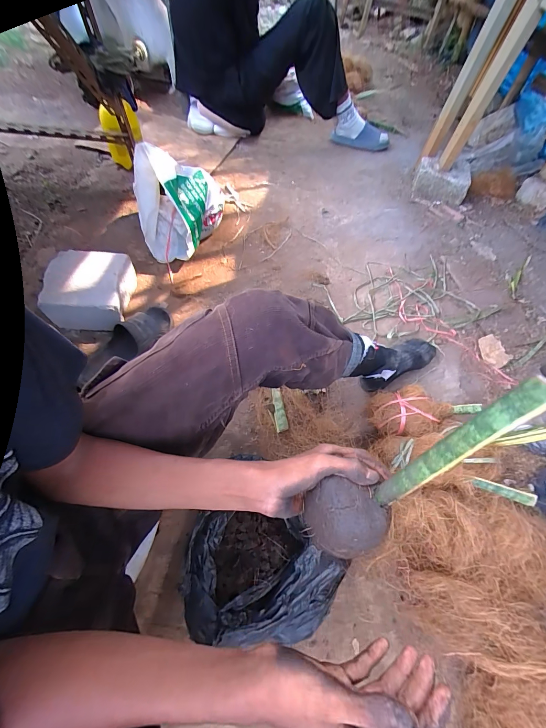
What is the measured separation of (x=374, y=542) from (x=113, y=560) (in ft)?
1.173

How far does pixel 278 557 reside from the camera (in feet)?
1.681

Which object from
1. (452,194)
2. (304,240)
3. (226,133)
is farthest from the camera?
(226,133)

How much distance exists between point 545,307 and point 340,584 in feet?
3.274

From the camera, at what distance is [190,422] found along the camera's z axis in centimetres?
39.5

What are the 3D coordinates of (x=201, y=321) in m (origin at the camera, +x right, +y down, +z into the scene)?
(-0.088, -0.053, 0.370)

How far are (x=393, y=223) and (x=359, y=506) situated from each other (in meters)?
1.136

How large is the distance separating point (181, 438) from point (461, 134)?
56.64 inches

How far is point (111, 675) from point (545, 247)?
1.574 metres

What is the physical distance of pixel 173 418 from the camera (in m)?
0.389

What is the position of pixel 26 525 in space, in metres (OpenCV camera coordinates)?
(-0.225, 0.148, 0.274)

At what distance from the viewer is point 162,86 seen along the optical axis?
4.957 feet

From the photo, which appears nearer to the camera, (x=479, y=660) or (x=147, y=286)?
(x=479, y=660)

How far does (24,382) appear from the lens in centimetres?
29.0

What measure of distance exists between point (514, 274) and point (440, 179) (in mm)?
496

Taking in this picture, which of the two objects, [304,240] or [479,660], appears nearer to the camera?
[479,660]

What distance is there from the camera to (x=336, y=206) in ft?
3.907

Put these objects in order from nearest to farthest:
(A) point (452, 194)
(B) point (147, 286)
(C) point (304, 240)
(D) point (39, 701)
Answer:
(D) point (39, 701)
(B) point (147, 286)
(C) point (304, 240)
(A) point (452, 194)

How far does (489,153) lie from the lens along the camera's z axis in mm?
1400

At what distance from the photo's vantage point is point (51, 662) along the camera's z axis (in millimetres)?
275

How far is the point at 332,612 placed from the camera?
0.541 meters

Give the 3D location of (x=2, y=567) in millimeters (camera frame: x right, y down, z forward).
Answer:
(-238, 179, 264)

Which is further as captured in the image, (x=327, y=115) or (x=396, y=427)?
(x=327, y=115)
